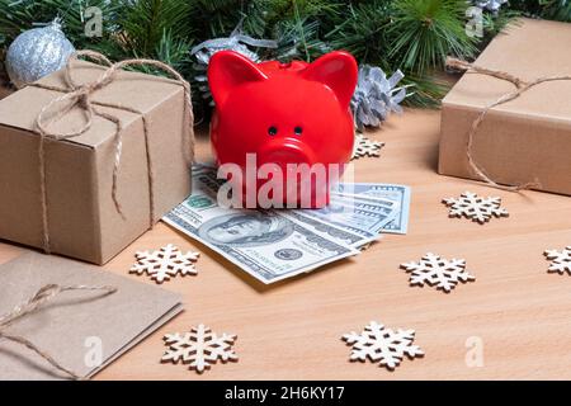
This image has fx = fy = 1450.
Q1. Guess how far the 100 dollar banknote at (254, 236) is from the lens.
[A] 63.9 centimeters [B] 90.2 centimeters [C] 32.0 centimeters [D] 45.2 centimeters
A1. B

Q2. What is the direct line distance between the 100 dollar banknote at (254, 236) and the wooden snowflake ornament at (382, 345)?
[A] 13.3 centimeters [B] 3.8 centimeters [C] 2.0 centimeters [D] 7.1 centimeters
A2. A

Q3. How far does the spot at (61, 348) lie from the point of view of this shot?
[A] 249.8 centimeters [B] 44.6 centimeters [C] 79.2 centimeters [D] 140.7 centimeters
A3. C

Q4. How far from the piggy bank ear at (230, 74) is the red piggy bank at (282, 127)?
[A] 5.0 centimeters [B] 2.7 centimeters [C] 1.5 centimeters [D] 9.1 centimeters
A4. A

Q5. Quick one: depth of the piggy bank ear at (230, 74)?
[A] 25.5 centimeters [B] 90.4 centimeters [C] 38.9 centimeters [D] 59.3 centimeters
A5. B

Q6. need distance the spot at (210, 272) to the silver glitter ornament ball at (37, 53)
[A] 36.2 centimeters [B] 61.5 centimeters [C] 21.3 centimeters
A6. C

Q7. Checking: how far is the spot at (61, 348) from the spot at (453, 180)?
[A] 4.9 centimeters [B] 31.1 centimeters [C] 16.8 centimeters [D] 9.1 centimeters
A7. B

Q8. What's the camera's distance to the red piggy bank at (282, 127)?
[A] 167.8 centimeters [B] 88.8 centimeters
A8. B

